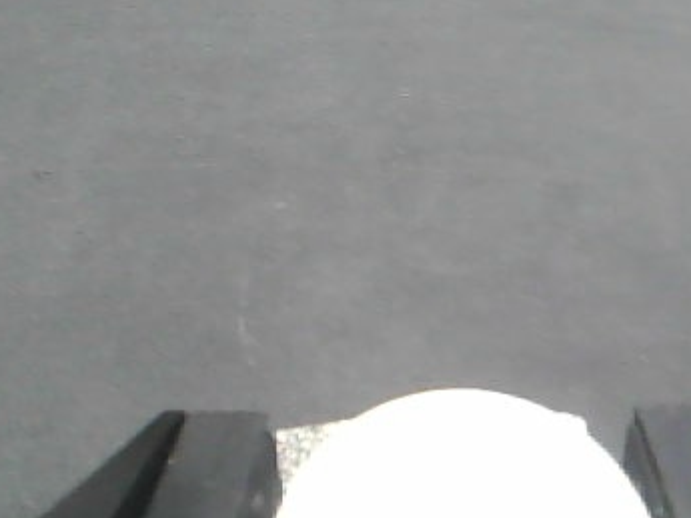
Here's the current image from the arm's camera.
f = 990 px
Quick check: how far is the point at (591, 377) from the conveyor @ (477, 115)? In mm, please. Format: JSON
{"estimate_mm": 206}
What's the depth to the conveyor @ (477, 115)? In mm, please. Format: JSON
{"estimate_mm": 579}
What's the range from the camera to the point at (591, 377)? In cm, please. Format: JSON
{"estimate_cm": 42.9}
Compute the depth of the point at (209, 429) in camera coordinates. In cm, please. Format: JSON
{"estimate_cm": 10.8}
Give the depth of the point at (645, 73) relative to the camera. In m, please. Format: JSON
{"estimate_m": 0.613}
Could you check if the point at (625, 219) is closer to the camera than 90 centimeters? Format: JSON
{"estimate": true}
